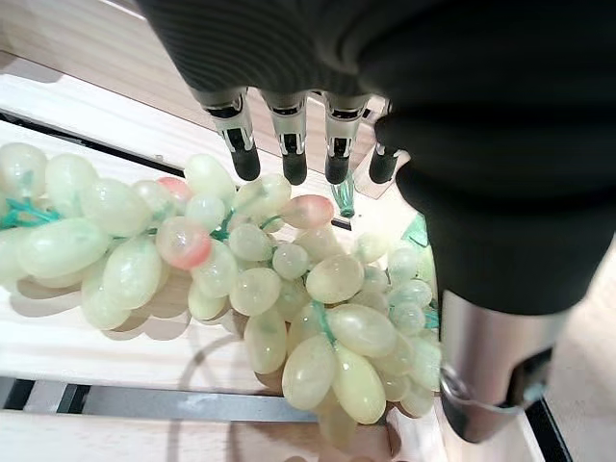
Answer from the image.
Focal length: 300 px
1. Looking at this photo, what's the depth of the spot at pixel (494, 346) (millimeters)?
67
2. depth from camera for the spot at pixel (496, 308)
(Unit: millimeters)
64
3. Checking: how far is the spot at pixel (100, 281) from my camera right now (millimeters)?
143
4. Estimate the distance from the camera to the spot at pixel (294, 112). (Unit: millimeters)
127
